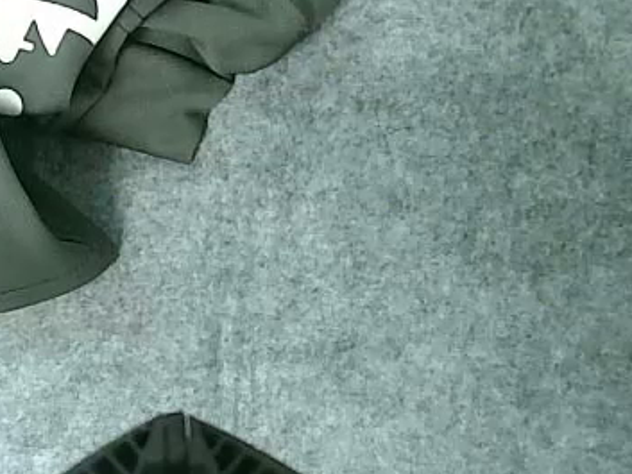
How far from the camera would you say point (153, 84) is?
10.1 inches.
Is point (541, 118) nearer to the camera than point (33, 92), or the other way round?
Point (33, 92).
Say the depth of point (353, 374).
10.3 inches.
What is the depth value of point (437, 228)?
10.4 inches.
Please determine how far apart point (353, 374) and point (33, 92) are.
5.1 inches.
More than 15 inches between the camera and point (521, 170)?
No.
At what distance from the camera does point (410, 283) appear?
10.4 inches.
